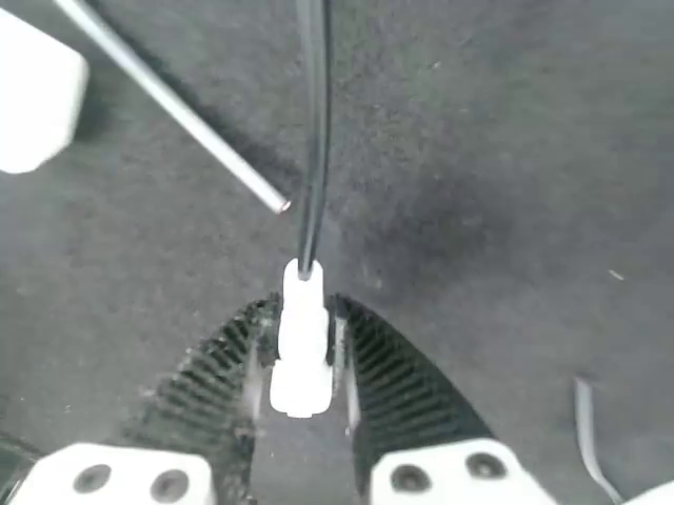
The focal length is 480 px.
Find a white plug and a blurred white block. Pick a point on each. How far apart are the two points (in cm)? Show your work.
White plug: at (302, 352), depth ≈ 12.2 cm
Blurred white block: at (30, 94), depth ≈ 11.5 cm
Difference in the image plane ≈ 9.1 cm
Depth difference = 12.2 - 11.5 = 0.7 cm
Straight-line distance = sqrt(difference in the image plane^2 + depth difference^2) = sqrt(9.1^2 + 0.7^2) = 9.1 cm
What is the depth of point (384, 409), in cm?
9.2
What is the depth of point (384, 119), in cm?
12.1
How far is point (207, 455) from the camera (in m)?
0.081
